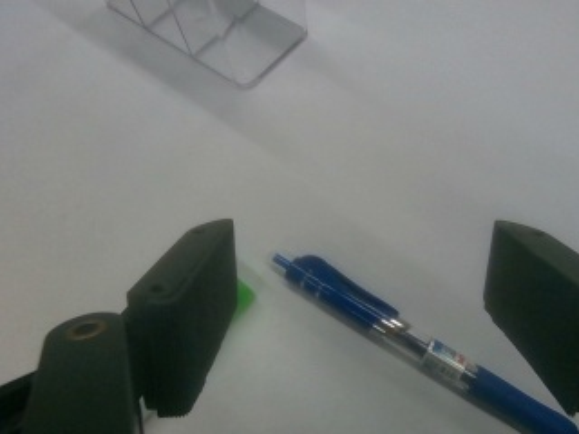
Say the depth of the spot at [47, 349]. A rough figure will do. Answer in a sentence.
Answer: Relative to the camera, the spot at [47, 349] sits at a depth of 0.06 m.
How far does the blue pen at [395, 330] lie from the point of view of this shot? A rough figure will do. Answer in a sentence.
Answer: The camera sees the blue pen at [395, 330] at a depth of 0.15 m.
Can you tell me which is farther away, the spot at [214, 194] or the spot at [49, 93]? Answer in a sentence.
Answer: Of the spot at [214, 194] and the spot at [49, 93], the one with the larger depth is the spot at [49, 93].
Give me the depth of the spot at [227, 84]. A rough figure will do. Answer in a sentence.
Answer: Along the camera's viewing axis, the spot at [227, 84] is 0.23 m out.
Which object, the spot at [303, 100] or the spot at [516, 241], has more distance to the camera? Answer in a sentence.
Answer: Looking at the spot at [303, 100] and the spot at [516, 241], the one further back is the spot at [303, 100].
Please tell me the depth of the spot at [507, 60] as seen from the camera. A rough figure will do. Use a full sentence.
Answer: The distance between the camera and the spot at [507, 60] comes out to 0.22 m.
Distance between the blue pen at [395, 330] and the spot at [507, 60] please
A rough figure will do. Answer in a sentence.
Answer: The 3D distance between the blue pen at [395, 330] and the spot at [507, 60] comes to 0.17 m.
